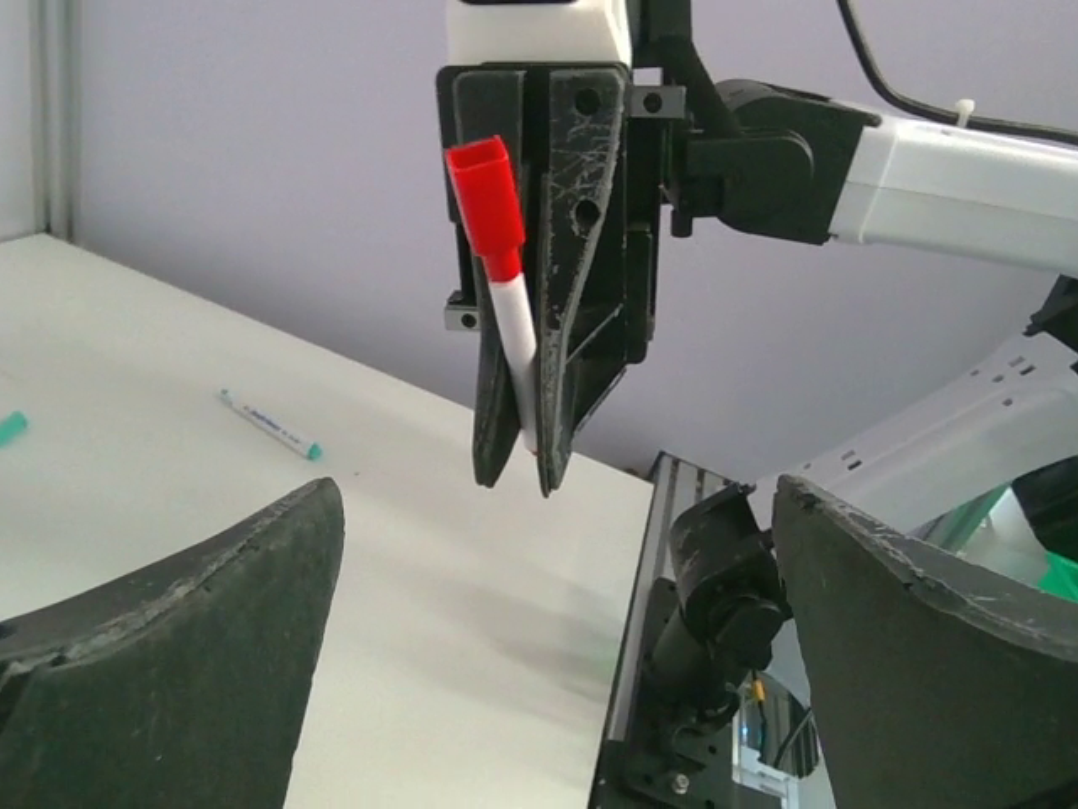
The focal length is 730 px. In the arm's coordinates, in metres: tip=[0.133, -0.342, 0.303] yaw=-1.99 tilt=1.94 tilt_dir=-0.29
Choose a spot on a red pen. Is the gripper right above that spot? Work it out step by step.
Red pen: at (480, 169)
Where the gripper would land: below the picture
Gap right in the picture ≈ -0.034 m
Gap up in the picture ≈ 0.040 m
Picture right, in the arm's axes = (cos(yaw), sin(yaw)) = (cos(-1.99), sin(-1.99)) = (-0.407, -0.913)
Picture up, in the arm's axes = (-sin(yaw), cos(yaw)) = (0.913, -0.407)
Move = gap right × picture right + gap up × picture up = -0.034 × (-0.407, -0.913) + 0.040 × (0.913, -0.407) = (0.050, 0.015) m
Goal = tip + move = (0.133, -0.342) + (0.050, 0.015) = (0.183, -0.327) m
Distance to move = √(0.050² + 0.015²) = 0.052 m
Lined up (within 0.02 m)? 0.052 ≥ 0.02, so no
